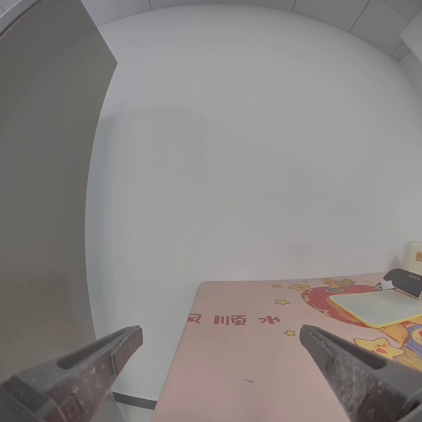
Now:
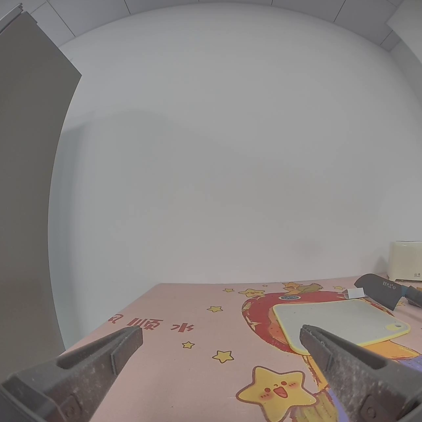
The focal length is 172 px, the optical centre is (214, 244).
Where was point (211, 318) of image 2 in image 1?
[286, 310]
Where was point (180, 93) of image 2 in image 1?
[220, 93]
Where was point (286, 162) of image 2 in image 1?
[320, 168]
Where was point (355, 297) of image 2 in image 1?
[387, 288]
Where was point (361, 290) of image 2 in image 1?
[390, 282]
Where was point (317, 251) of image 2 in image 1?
[345, 250]
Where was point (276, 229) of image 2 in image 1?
[313, 230]
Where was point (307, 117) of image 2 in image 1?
[336, 127]
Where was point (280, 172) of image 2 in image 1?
[315, 177]
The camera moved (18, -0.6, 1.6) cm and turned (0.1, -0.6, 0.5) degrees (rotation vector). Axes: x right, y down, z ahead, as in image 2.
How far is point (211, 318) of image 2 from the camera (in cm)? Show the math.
In image 1: (286, 310)
Lens distortion: too large to triangulate
Depth ≈ 35.1 cm
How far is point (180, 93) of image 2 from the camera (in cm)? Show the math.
In image 1: (220, 93)
Lens distortion: too large to triangulate
Depth ≈ 61.6 cm
